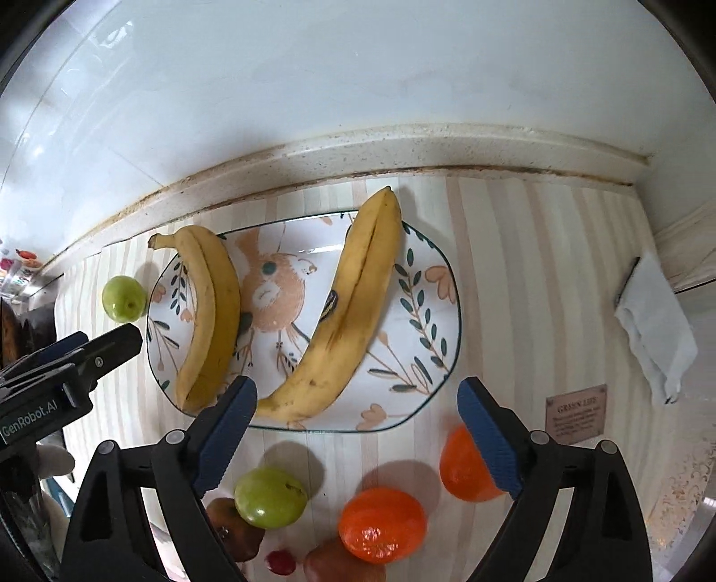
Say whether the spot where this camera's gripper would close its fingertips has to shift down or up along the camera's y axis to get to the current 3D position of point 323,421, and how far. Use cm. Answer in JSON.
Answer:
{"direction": "down", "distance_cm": 4.3}

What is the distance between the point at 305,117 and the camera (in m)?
0.172

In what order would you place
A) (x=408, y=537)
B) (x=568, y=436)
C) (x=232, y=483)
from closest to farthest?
1. (x=408, y=537)
2. (x=568, y=436)
3. (x=232, y=483)

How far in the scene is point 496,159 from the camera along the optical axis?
20.2cm

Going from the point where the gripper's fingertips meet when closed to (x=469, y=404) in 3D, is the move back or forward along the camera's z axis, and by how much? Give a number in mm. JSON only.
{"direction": "back", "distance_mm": 34}

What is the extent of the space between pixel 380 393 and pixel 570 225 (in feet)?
0.733

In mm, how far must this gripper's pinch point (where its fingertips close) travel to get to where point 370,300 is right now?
52

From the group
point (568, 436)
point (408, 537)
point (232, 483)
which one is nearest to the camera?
point (408, 537)

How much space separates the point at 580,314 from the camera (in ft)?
0.583

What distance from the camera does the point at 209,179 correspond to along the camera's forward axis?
212mm

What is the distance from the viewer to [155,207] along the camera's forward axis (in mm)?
232

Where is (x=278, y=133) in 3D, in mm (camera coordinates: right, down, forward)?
(-62, -137, 185)

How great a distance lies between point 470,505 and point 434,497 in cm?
3.3

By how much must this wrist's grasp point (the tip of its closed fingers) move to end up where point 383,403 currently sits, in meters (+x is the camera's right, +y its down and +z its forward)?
(0.017, 0.030, 0.051)

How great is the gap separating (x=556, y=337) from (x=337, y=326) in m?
0.173

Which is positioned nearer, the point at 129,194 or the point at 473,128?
the point at 473,128

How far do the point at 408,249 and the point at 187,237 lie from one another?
0.567 ft

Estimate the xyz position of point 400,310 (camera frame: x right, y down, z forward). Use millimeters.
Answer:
(31, 4, 198)

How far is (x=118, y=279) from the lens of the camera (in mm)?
215

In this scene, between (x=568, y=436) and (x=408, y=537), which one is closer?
(x=408, y=537)

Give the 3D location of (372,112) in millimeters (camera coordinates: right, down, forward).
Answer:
(12, -144, 172)

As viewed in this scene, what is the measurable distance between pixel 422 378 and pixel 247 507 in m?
0.163

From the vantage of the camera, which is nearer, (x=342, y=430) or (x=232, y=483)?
(x=342, y=430)

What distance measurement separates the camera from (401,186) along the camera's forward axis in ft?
0.722

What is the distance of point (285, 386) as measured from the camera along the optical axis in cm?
16.8

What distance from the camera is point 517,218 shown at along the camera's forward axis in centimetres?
20.0

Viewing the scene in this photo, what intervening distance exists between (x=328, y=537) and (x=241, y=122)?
0.348m
